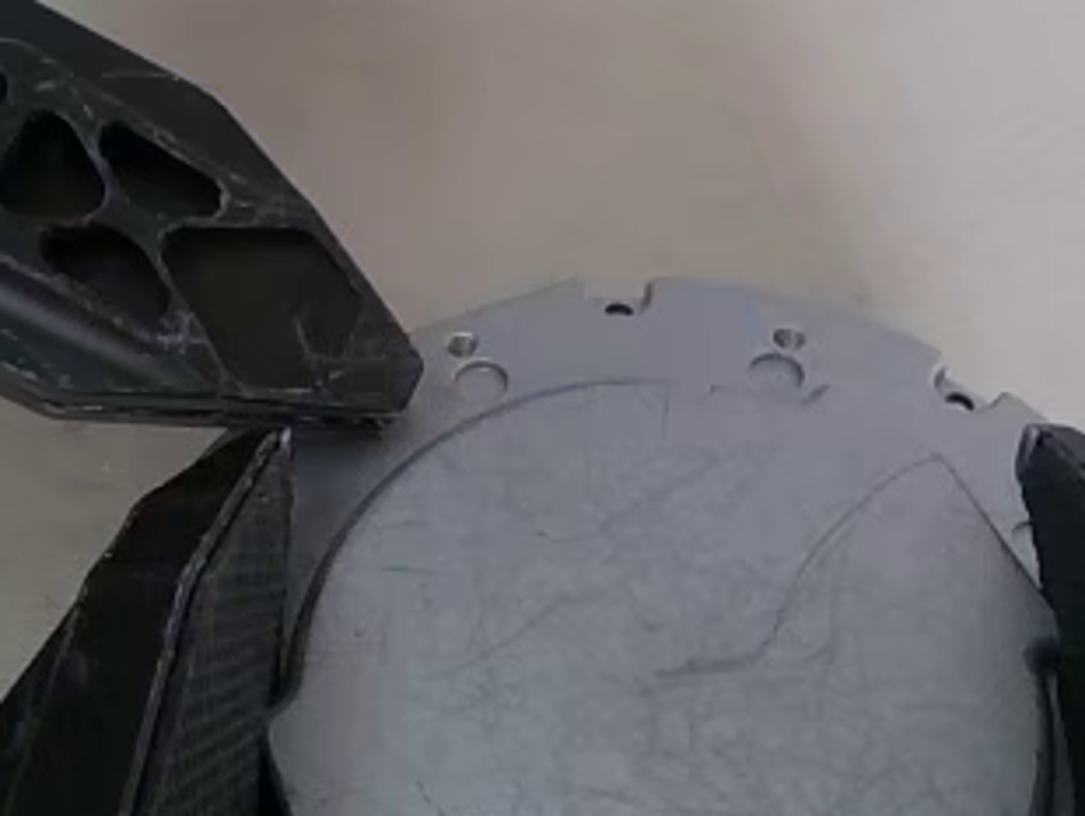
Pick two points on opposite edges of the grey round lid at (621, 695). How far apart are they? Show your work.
Physical size ≈ 5.0 cm
Endpoints: (292, 695), (1041, 695)
Size in pixels = 1041 − 292 = 749 px
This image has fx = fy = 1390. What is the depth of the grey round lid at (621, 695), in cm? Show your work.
Distance = focal length × physical size ÷ size in pixels = 1390 × 5.0 ÷ 749 = 9.3 cm
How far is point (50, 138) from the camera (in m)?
0.099
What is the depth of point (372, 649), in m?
0.094
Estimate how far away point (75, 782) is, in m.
0.067
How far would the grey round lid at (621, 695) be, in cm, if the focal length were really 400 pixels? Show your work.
Distance = focal length × physical size ÷ size in pixels = 400 × 5.0 ÷ 749 = 2.7 cm
